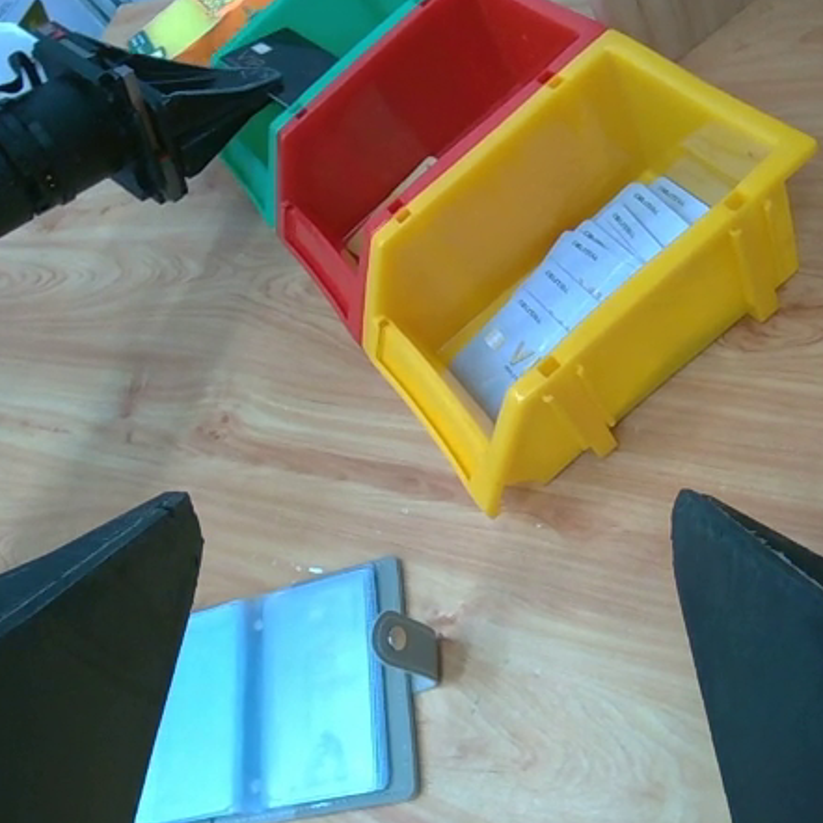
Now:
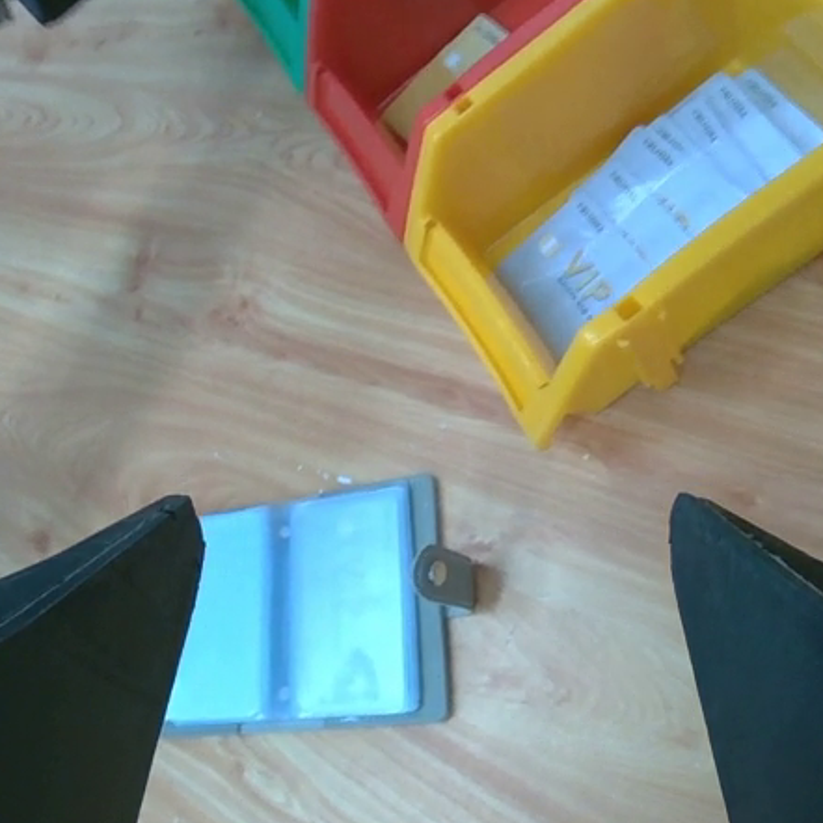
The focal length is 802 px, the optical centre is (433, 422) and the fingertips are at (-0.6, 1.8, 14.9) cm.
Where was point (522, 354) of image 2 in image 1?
[469, 431]
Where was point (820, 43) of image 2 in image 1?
[709, 148]
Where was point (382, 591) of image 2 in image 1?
[351, 671]
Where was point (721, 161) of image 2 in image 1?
[637, 249]
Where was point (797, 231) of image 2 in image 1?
[704, 299]
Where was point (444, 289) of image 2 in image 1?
[398, 381]
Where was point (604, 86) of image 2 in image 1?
[533, 198]
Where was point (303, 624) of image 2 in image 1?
[275, 712]
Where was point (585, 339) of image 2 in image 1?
[513, 398]
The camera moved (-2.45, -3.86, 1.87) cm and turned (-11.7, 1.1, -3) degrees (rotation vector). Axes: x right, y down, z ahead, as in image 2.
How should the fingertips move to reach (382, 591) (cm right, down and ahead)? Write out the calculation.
Match in image 1: (351, 671)
Lens distortion: small
Corrected for the turn = (351, 671) rotated by (11.7, -1.1, 3) degrees = (331, 496)
Parallax in y = 496 - 591 = -95 px
Pixels from centre = 496 - 422 = 74 px
Depth = (focal length × move down - pixels from centre × move ahead) / parallax = (802 × (-3.86) - 74 × 1.87) / (-95) = (-3095.72 - 138.38) / (-95) = -3234.1 / (-95) = 34.0 cm
Right of the camera = (x - centre x) × depth / focal length = (382 - 433) × 34.0 / 802 = -2.2 cm
Down from the camera = (y - centre y) × depth / focal length = (591 - 422) × 34.0 / 802 = 7.2 cm
Offset = (right, down, depth) - fingertips = (-2.2, 7.2, 34.0) - (-0.6, 1.8, 14.9) = (-1.6, 5.4, 19.1) cm
Would closing now pinch that exact spot? no
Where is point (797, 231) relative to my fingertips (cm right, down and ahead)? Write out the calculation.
Match in image 1: (704, 299)
Lens distortion: small
Corrected for the turn = (704, 299) rotated by (11.7, -1.1, 3) degrees = (711, 140)
Parallax in y = 140 - 231 = -91 px
Pixels from centre = 140 - 422 = -282 px
Depth = (focal length × move down - pixels from centre × move ahead) / parallax = (802 × (-3.86) - (-282) × 1.87) / (-91) = (-3095.72 - (-527.34)) / (-91) = -2568.38 / (-91) = 28.2 cm
Right of the camera = (x - centre x) × depth / focal length = (797 - 433) × 28.2 / 802 = 12.8 cm
Down from the camera = (y - centre y) × depth / focal length = (231 - 422) × 28.2 / 802 = -6.7 cm
Offset = (right, down, depth) - fingertips = (12.8, -6.7, 28.2) - (-0.6, 1.8, 14.9) = (13.4, -8.5, 13.3) cm
Would closing now pinch that exact spot? no
